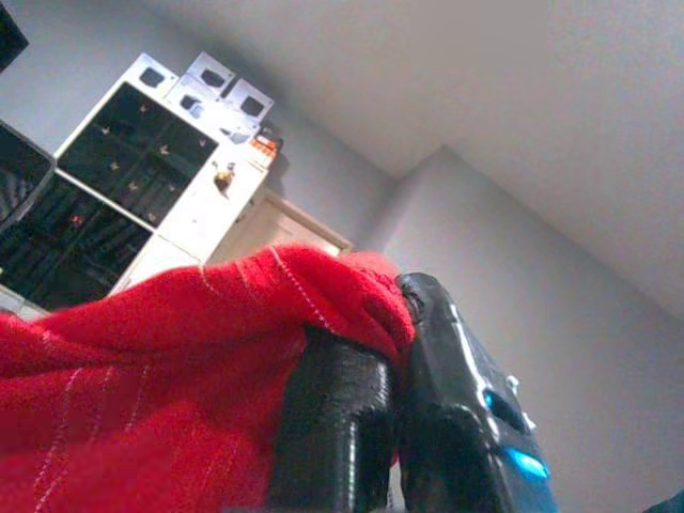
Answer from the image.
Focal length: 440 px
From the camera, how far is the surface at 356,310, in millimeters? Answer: 67mm.
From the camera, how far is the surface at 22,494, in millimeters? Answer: 83mm.
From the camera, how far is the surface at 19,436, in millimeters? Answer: 86mm.
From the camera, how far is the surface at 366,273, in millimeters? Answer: 71mm.
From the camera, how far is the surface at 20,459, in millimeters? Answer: 86mm.
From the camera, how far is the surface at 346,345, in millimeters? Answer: 65mm.
